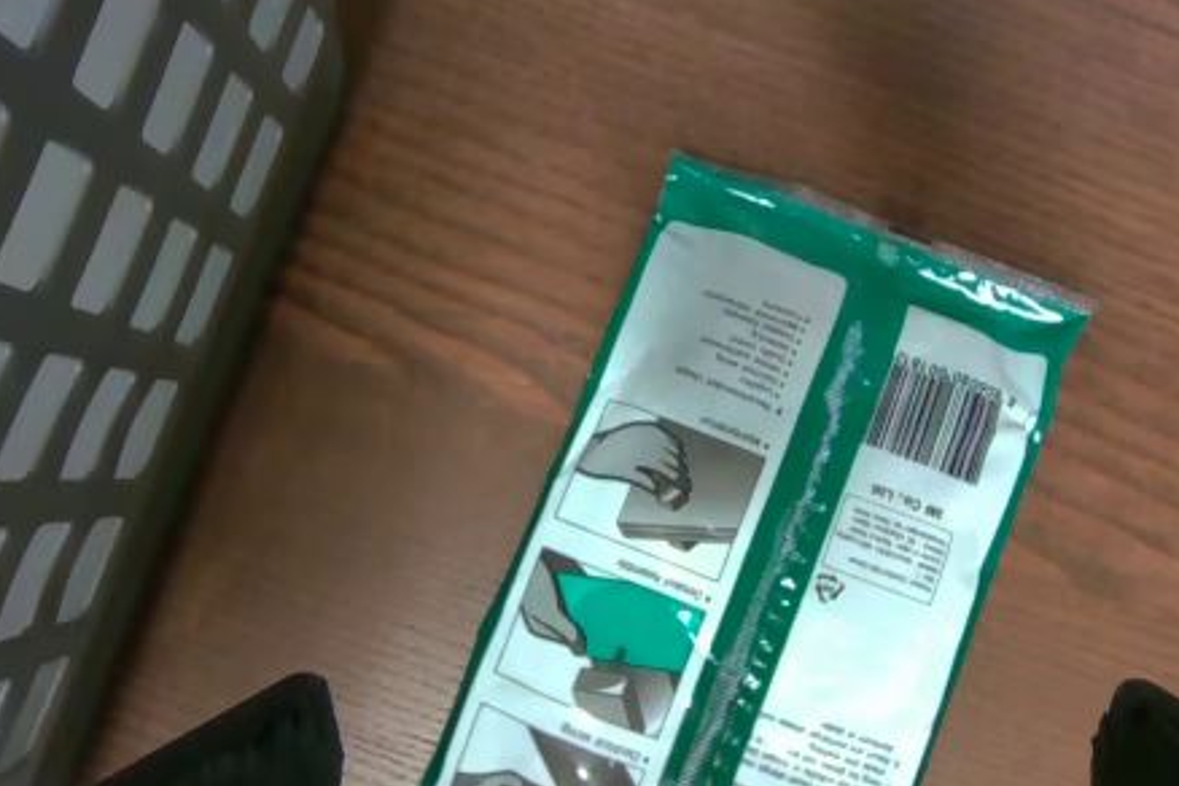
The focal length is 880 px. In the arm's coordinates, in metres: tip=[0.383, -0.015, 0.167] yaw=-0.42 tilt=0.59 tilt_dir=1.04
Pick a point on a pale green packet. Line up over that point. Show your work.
Pale green packet: pixel (725, 636)
Spot straight below the gripper: (678, 609)
Offset right in the image ≈ 0.013 m
Offset up in the image ≈ -0.007 m
Image right, in the arm's axes = (cos(yaw), sin(yaw)) = (cos(-0.42), sin(-0.42)) = (0.913, -0.408)
Image up, in the arm's axes = (-sin(yaw), cos(yaw)) = (0.408, 0.913)
Move = offset right * image right + offset up * image up = 0.013 * (0.913, -0.408) + (-0.007) * (0.408, 0.913) = (0.009, -0.012) m
Target = tip + move = (0.383, -0.015) + (0.009, -0.012) = (0.392, -0.027) m
Distance to move = sqrt(0.009^2 + (-0.012)^2) = 0.015 m
Lined up before moving (within 0.02 m)? 0.015 < 0.02, so yes
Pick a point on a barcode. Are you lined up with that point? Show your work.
Barcode: pixel (935, 421)
Spot straight below the gripper: (678, 609)
Offset right in the image ≈ 0.076 m
Offset up in the image ≈ 0.056 m
Image right, in the arm's axes = (cos(yaw), sin(yaw)) = (cos(-0.42), sin(-0.42)) = (0.913, -0.408)
Image up, in the arm's axes = (-sin(yaw), cos(yaw)) = (0.408, 0.913)
Move = offset right * image right + offset up * image up = 0.076 * (0.913, -0.408) + 0.056 * (0.408, 0.913) = (0.092, 0.020) m
Target = tip + move = (0.383, -0.015) + (0.092, 0.020) = (0.475, 0.005) m
Distance to move = sqrt(0.092^2 + 0.020^2) = 0.094 m
Lined up (within 0.02 m)? 0.094 >= 0.02, so no
